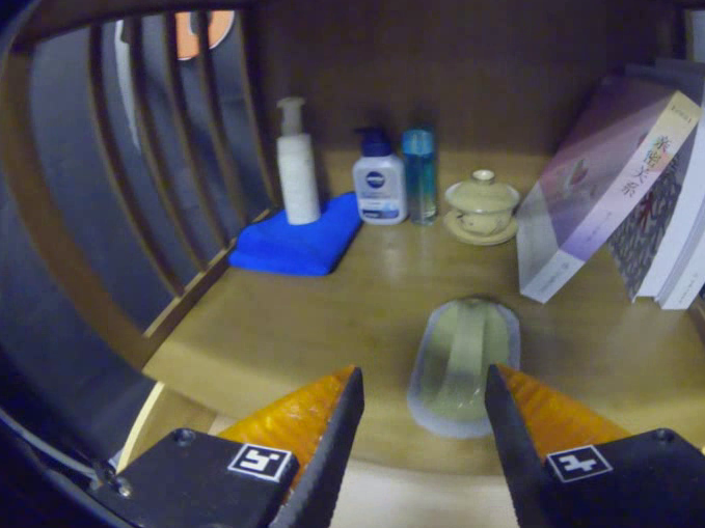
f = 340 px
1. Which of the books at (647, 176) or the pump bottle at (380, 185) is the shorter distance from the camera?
the books
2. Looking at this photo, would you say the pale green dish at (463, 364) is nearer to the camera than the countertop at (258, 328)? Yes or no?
yes
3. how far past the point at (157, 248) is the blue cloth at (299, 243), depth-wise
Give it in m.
0.079 meters
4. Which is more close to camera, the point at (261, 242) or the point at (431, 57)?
the point at (431, 57)
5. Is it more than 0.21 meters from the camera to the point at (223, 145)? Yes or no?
yes
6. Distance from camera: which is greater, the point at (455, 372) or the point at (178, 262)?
the point at (178, 262)
